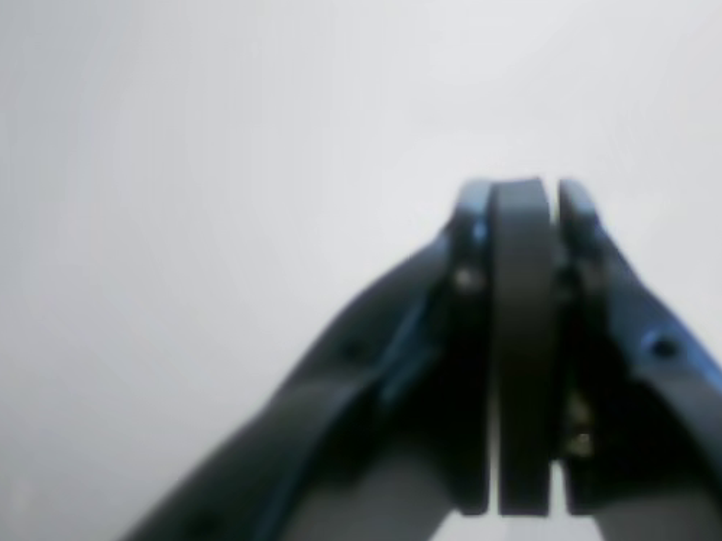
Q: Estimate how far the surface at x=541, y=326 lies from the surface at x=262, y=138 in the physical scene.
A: Around 139 millimeters
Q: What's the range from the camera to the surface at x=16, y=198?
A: Around 209 millimeters
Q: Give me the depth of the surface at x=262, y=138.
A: Around 218 millimeters
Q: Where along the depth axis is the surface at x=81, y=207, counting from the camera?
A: Around 210 millimeters
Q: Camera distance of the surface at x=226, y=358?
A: Around 202 millimeters
